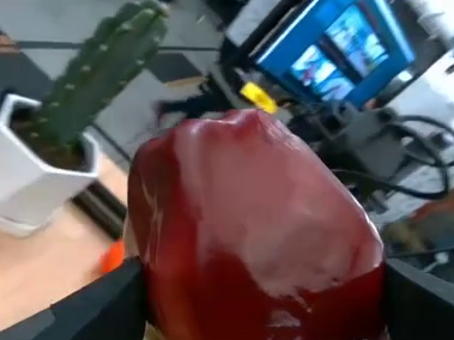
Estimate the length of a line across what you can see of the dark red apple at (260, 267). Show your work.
Actual span ≈ 5.7 cm
Edge pixels: (148, 287), (382, 247)
Apparent span = √((382 - 148)² + (287 - 247)²) = 237 px
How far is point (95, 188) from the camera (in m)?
0.686
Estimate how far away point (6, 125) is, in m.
0.447
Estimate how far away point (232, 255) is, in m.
0.082
